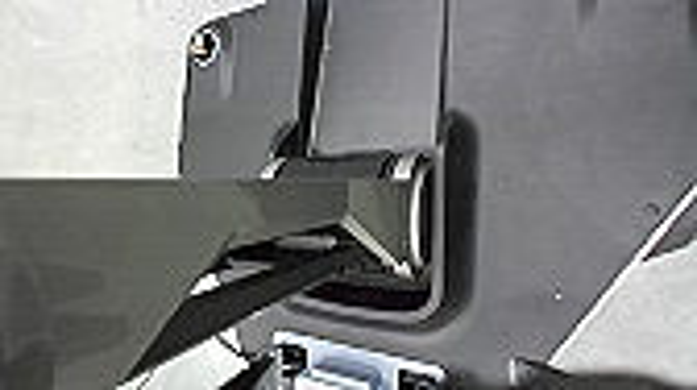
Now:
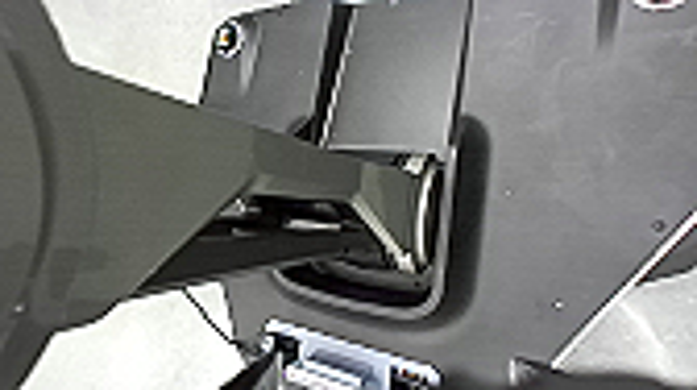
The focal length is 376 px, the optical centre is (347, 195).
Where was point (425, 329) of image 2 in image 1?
[428, 330]
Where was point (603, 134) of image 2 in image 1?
[591, 119]
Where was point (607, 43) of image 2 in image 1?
[589, 22]
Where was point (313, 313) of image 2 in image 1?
[316, 321]
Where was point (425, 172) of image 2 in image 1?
[415, 174]
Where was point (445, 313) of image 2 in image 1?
[447, 313]
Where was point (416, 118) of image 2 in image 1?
[402, 114]
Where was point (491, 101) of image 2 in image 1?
[476, 93]
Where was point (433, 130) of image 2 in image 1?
[421, 126]
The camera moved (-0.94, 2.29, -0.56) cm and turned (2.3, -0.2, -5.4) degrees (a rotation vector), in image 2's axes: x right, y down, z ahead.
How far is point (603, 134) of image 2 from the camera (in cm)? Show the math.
In image 1: (591, 119)
Lens distortion: small
Corrected for the turn = (591, 119) rotated by (-2.3, 0.2, 5.4) degrees = (597, 158)
Disparity in y = 158 − 134 = 24 px
Pixels from centre = 158 − 195 = -37 px
Depth = (focal length × move down − pixels from centre × move ahead) / disparity = (376 × 2.29 − (-37) × (-0.56)) / 24 = (861.04 − 20.72) / 24 = 840.32 / 24 = 35.0 cm
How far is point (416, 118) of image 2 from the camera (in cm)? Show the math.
In image 1: (402, 114)
Lens distortion: small
Corrected for the turn = (402, 114) rotated by (-2.3, 0.2, 5.4) degrees = (410, 135)
Disparity in y = 135 − 118 = 17 px
Pixels from centre = 135 − 195 = -60 px
Depth = (focal length × move down − pixels from centre × move ahead) / disparity = (376 × 2.29 − (-60) × (-0.56)) / 17 = (861.04 − 33.6) / 17 = 827.44 / 17 = 48.7 cm
